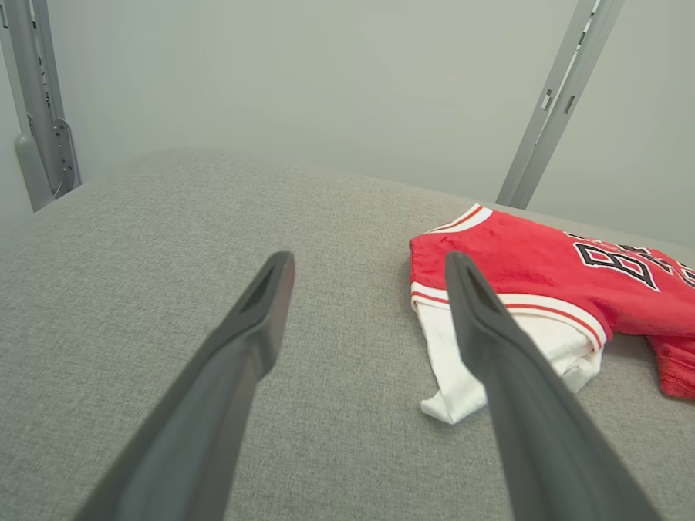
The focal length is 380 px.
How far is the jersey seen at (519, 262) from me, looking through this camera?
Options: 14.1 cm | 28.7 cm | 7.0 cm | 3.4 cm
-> 28.7 cm
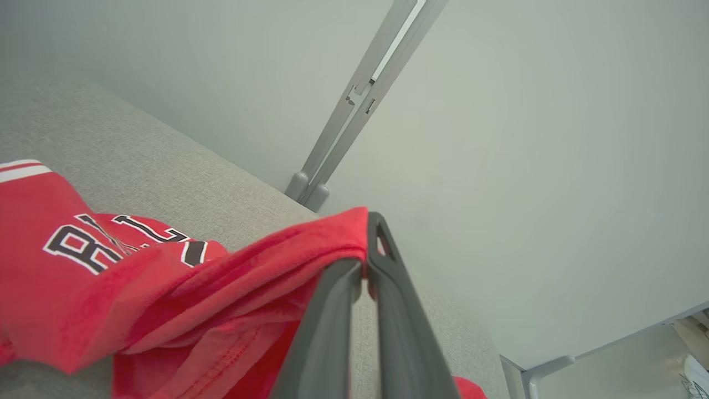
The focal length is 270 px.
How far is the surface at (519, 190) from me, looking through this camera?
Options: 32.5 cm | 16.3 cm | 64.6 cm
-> 64.6 cm
